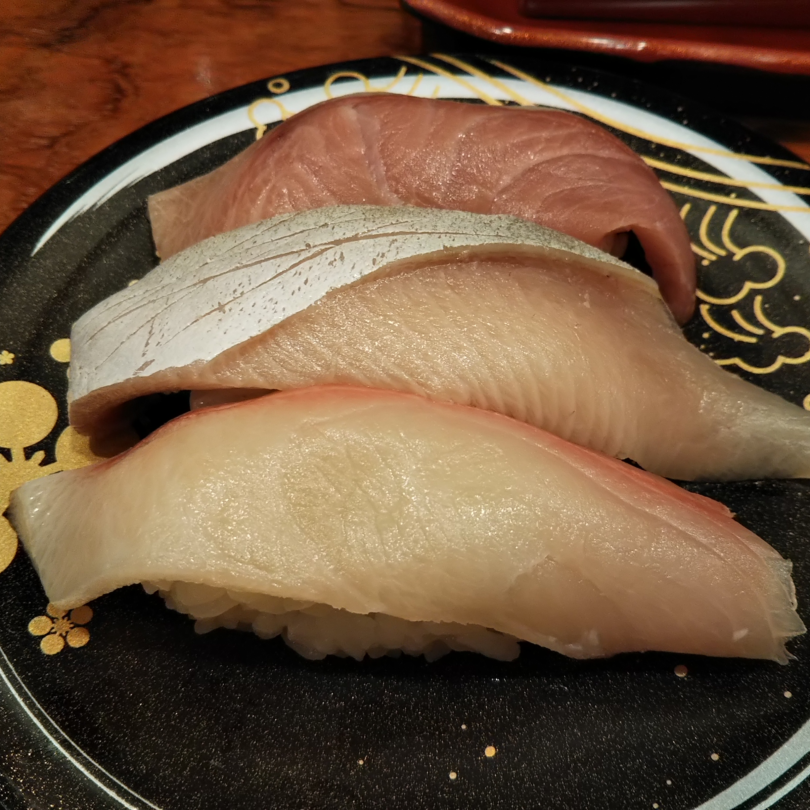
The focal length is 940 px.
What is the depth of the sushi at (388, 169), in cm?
14.3
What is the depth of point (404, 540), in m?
0.100
